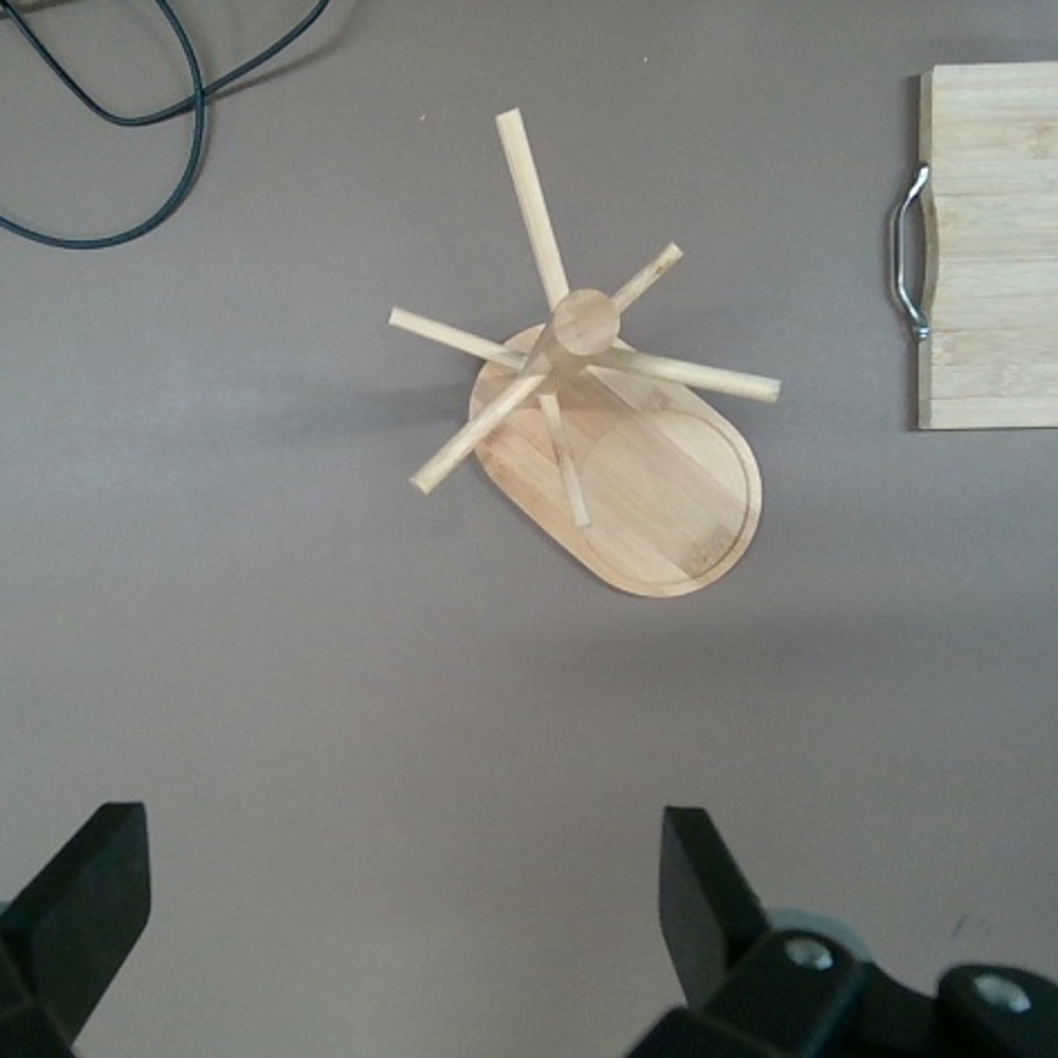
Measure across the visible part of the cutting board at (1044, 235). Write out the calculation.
Physical size ≈ 23.8 cm
Opposite edges: (1044, 64), (1044, 425)
Size in the image = 425 - 64 = 361 px
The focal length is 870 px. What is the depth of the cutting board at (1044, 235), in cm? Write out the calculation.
Distance = focal length · physical size / size in the image = 870 · 23.8 / 361 = 57.4 cm
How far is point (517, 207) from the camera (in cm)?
59.5
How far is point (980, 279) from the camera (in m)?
0.580
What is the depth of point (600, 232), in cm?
59.6
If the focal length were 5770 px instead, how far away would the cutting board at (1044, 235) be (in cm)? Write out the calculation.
Distance = focal length · physical size / size in the image = 5770 · 23.8 / 361 = 380.4 cm
